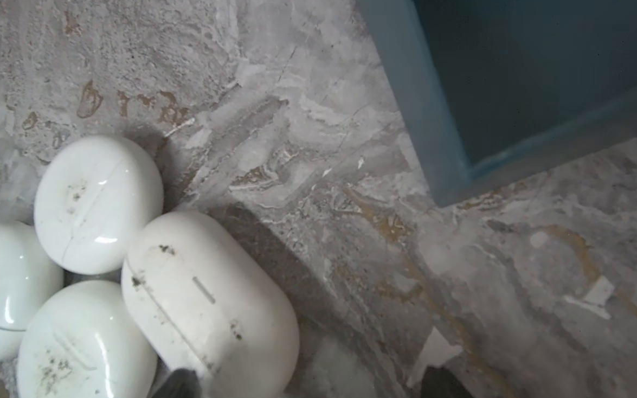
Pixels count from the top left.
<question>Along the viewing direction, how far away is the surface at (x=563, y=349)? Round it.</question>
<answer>approx. 11 cm</answer>
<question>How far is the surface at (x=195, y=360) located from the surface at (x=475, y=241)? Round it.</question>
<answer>approx. 9 cm</answer>
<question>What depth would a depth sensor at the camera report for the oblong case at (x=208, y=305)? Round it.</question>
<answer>approx. 11 cm</answer>
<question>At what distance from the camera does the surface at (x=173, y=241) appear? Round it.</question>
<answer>approx. 11 cm</answer>
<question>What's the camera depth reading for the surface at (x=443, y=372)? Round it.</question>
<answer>approx. 9 cm</answer>
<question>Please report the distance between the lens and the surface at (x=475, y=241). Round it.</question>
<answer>approx. 12 cm</answer>
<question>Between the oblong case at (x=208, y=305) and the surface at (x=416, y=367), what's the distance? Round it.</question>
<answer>approx. 7 cm</answer>
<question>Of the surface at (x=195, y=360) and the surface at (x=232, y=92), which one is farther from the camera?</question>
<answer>the surface at (x=232, y=92)</answer>
